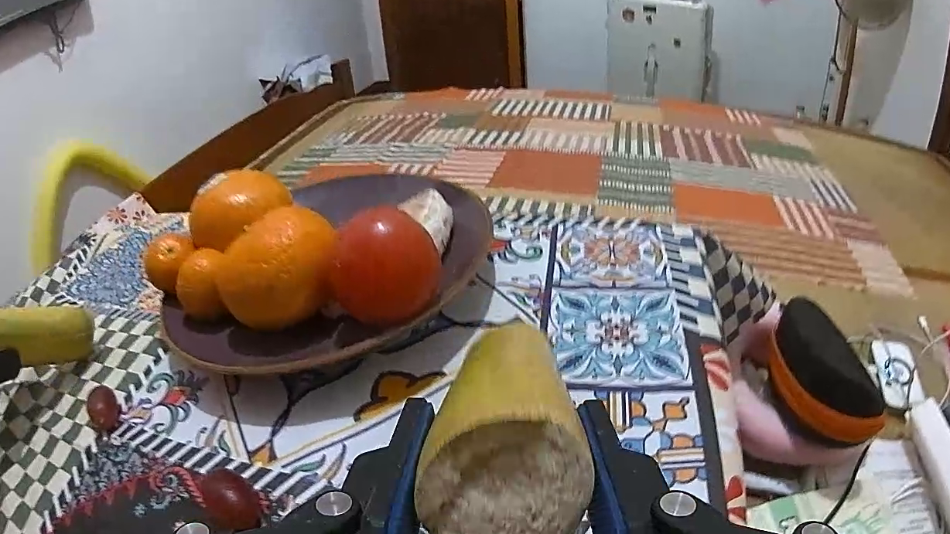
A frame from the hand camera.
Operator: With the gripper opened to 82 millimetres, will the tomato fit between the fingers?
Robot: Yes.
